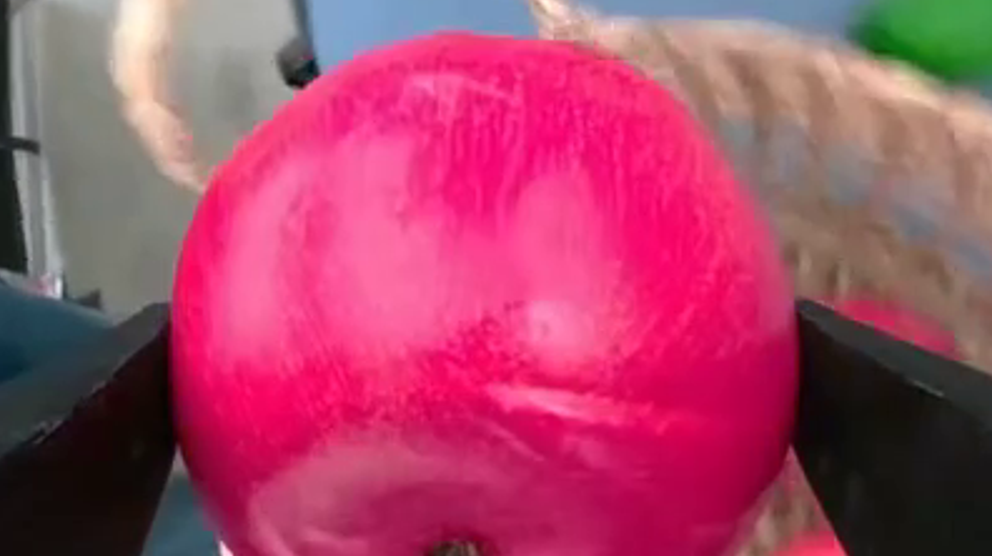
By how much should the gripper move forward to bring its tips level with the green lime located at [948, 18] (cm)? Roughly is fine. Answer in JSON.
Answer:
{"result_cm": 24}
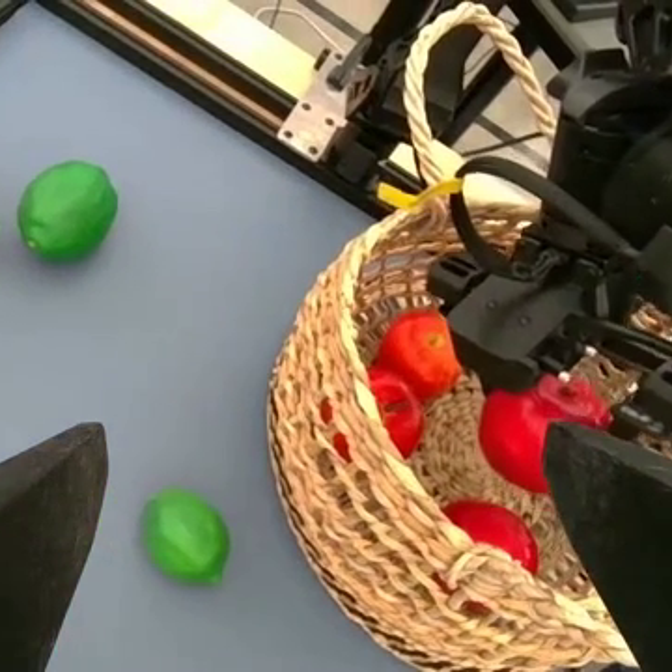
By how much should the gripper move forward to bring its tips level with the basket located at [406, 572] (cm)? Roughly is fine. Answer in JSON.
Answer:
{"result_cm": 18}
